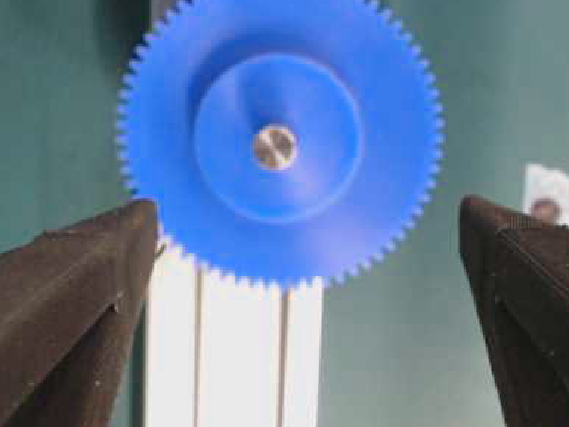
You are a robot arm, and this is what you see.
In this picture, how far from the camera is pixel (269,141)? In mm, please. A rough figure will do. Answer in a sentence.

Pixel (269,141) sits 270 mm from the camera.

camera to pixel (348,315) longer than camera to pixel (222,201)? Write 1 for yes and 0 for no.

1

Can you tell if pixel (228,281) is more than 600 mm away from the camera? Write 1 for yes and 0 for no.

0

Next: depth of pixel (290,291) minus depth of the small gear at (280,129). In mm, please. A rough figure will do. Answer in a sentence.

The offset in depth of pixel (290,291) relative to the small gear at (280,129) is 69 mm.

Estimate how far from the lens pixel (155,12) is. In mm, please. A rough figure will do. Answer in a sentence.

The depth at pixel (155,12) is 312 mm.

